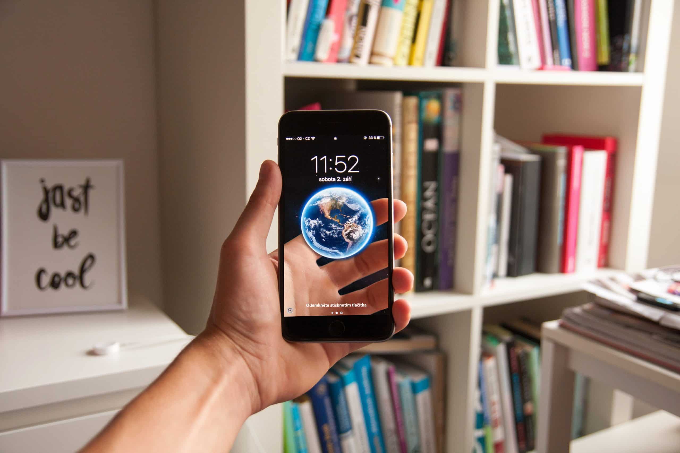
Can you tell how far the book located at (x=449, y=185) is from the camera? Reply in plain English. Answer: The estimated depth of the book located at (x=449, y=185) from the camera is 1.25 m.
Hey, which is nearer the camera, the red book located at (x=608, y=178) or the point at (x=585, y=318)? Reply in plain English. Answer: The nearer to the camera, of the red book located at (x=608, y=178) and the point at (x=585, y=318), is the point at (x=585, y=318).
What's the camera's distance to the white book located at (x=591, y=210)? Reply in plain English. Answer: In camera coordinates, the white book located at (x=591, y=210) has a depth of 1.39 m.
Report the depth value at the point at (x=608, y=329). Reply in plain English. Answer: The point at (x=608, y=329) is at a depth of 1.14 m.
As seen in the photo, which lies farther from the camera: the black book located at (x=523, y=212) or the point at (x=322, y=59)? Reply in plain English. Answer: Comparing how far the black book located at (x=523, y=212) and the point at (x=322, y=59) are from the camera, the farther is the black book located at (x=523, y=212).
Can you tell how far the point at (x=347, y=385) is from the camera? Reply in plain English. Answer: The distance between the lens and the point at (x=347, y=385) is 1.25 m.
